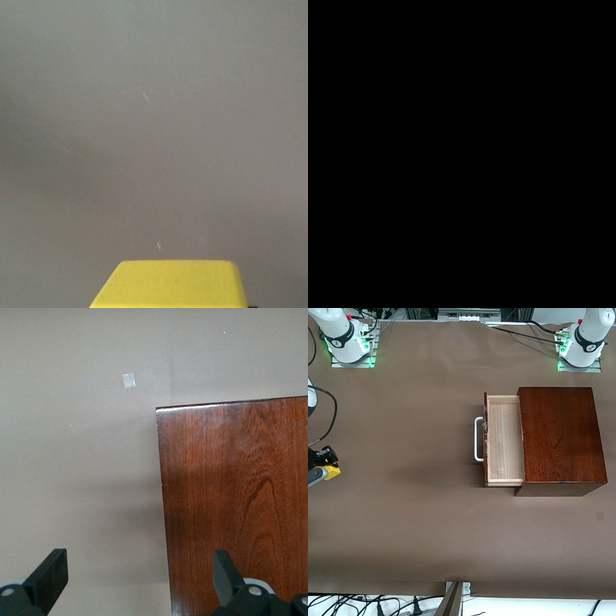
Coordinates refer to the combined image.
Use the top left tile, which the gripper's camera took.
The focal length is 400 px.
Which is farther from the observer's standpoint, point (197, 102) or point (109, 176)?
point (109, 176)

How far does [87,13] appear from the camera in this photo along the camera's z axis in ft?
1.242

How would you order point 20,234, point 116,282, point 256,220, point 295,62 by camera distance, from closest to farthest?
point 116,282
point 295,62
point 256,220
point 20,234

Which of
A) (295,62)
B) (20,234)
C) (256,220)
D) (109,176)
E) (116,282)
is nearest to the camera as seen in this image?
(116,282)

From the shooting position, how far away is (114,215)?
394 mm

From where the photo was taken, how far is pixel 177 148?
1.220 feet

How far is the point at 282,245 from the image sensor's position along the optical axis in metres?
0.358

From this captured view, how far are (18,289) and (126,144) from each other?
0.644 ft

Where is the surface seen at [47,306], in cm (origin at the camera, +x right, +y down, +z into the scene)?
(-11.1, 16.1, 42.2)

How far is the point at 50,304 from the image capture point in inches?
16.58

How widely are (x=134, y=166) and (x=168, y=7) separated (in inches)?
5.76

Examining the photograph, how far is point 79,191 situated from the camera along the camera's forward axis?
39.9 centimetres

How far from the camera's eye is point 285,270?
0.360 metres

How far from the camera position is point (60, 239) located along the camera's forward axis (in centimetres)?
41.0

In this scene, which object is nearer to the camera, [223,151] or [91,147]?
[223,151]

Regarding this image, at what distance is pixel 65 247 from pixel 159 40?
0.731 ft

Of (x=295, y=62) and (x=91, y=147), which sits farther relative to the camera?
(x=91, y=147)

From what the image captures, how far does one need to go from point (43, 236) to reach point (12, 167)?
0.246 ft

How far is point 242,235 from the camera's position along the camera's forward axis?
366mm

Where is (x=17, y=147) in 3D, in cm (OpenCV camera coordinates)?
(-13.2, -0.6, 40.9)

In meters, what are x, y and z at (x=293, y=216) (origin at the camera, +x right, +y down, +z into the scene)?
(0.129, 0.058, 0.353)

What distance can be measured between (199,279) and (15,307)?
352 mm

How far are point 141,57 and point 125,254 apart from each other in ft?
0.621
